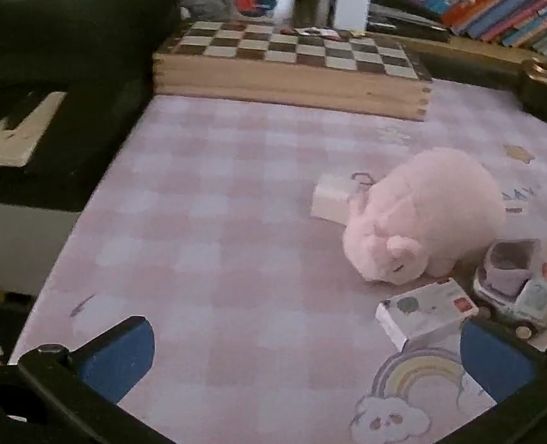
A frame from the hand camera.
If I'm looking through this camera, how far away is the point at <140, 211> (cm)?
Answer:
33.1
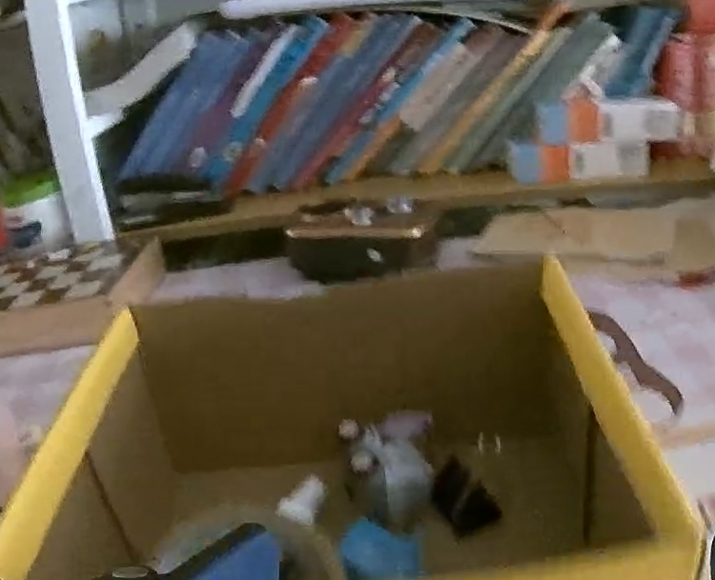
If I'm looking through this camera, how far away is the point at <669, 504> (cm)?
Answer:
19.2
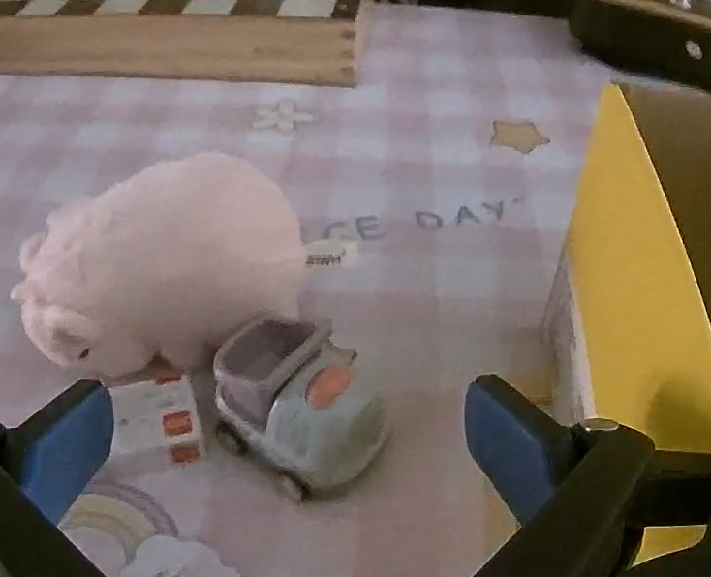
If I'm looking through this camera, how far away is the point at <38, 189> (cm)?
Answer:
36.5
